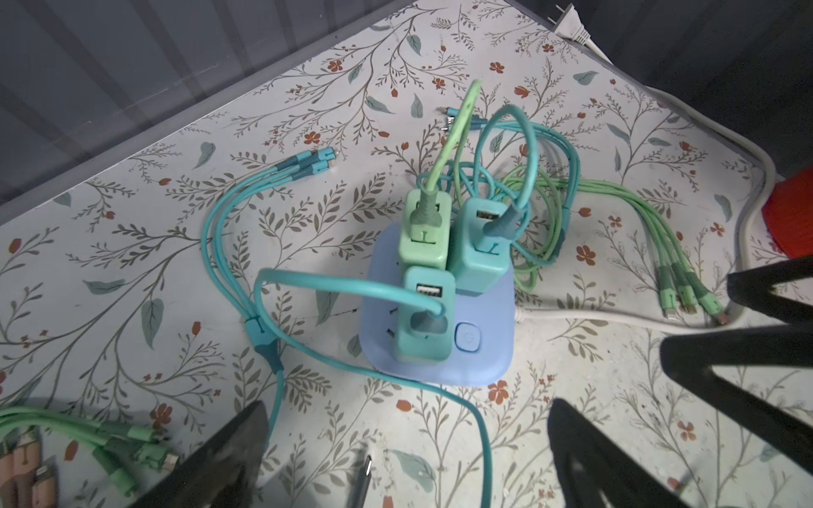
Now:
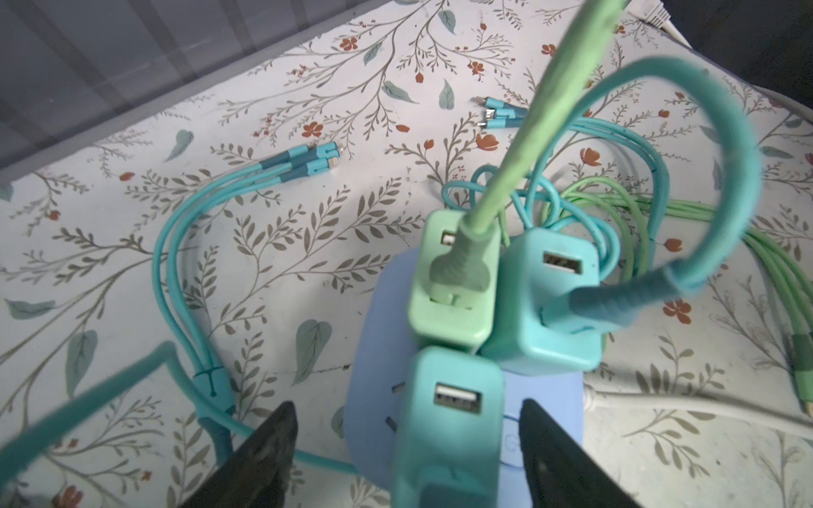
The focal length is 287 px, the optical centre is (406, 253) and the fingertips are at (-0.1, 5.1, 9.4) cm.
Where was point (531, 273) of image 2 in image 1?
[469, 222]
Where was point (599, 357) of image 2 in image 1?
[510, 268]
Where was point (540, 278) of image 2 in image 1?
[473, 224]
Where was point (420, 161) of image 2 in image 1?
[399, 159]
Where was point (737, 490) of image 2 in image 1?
[620, 367]
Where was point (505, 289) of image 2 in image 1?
[455, 235]
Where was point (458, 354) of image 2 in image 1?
[429, 269]
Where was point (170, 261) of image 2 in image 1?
[215, 244]
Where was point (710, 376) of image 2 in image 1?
[606, 298]
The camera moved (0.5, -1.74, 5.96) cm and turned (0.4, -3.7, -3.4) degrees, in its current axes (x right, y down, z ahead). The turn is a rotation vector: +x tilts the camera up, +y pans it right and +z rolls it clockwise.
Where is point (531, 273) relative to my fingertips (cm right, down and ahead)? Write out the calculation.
Same point in image 1: (469, 222)
Lens distortion: small, but non-square pixels can throw off triangulation
Depth ≈ 8.9 cm
Right of the camera = (x − centre x) × depth ÷ focal length = (531 − 406) × 8.9 ÷ 287 = 3.9 cm
Down from the camera = (y − centre y) × depth ÷ focal length = (273 − 253) × 8.9 ÷ 287 = 0.6 cm
From the fingertips = (right, down, depth) − fingertips = (3.9, 0.6, 8.9) − (-0.1, 5.1, 9.4) = (4.0, -4.5, -0.5) cm
Would closing now pinch that exact spot? no
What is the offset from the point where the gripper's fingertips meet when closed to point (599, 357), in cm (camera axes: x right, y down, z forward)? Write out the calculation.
Same point in image 1: (510, 268)
Lens distortion: small
With the camera's turn undone = (510, 268) rotated by (-0.4, 3.7, 3.4) degrees = (530, 277)
Disparity in y = 277 − 357 = -80 px
Pixels from centre = 277 − 253 = 24 px
Depth = (focal length × move down − pixels from centre × move ahead) ÷ disparity = (287 × (-1.74) − 24 × 5.96) ÷ (-80) = (-499.38 − 143.04) ÷ (-80) = -642.42 ÷ (-80) = 8.0 cm
Right of the camera ≈ 5.4 cm
Down from the camera ≈ 2.7 cm
From the fingertips = (right, down, depth) − fingertips = (5.4, 2.7, 8.0) − (-0.1, 5.1, 9.4) = (5.5, -2.4, -1.4) cm
Would closing now pinch that exact spot? no
